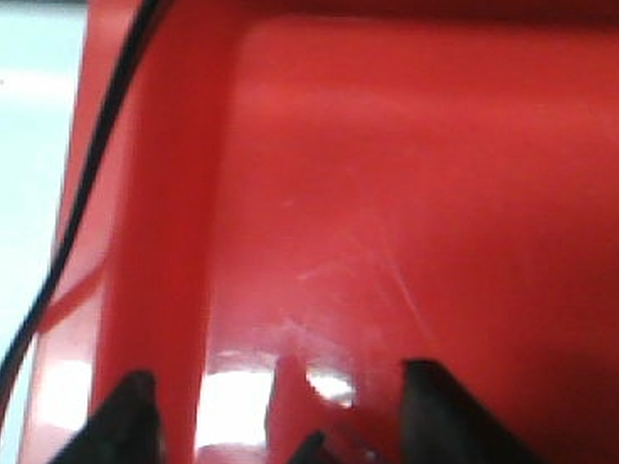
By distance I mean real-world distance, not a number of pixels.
distance from the spot at pixel (485,212) to the spot at pixel (396,7) is roughly 4.7 cm
The range from the camera to the spot at pixel (396,7) is 17.4 cm.
The distance from the camera to the spot at pixel (557,170) is 17.5 cm.
The spot at pixel (592,434) sits 16.7 cm from the camera.
